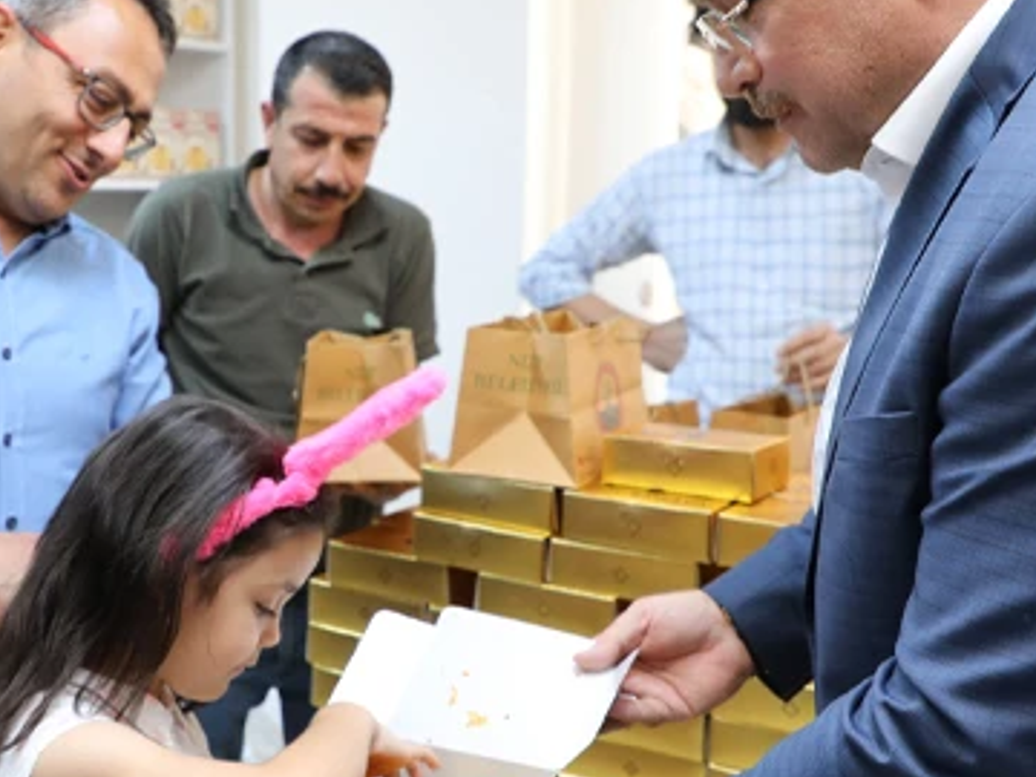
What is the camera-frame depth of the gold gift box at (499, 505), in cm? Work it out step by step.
Edge pixels: (420, 488), (559, 511)
True size across the line of sight ≈ 19.7 cm
Size in pixels = √((559 - 420)² + (511 - 488)²) = 141 px
Focal length ≈ 1230 px
Depth = focal length × true size / size in pixels = 1230 × 19.7 / 141 = 171.9 cm
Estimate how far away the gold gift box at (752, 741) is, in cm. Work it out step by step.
Edge pixels: (707, 734), (786, 734)
True size across the line of sight ≈ 9.9 cm
Size in pixels = 786 - 707 = 79 px
Depth = focal length × true size / size in pixels = 1230 × 9.9 / 79 = 154.1 cm
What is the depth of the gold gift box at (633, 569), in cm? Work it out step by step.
Edge pixels: (547, 557), (699, 585)
True size across the line of sight ≈ 20.4 cm
Size in pixels = √((699 - 547)² + (585 - 557)²) = 155 px
Depth = focal length × true size / size in pixels = 1230 × 20.4 / 155 = 161.9 cm
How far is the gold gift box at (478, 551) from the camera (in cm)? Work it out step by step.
Edge pixels: (412, 534), (545, 562)
True size across the line of sight ≈ 19.1 cm
Size in pixels = √((545 - 412)² + (562 - 534)²) = 136 px
Depth = focal length × true size / size in pixels = 1230 × 19.1 / 136 = 172.7 cm
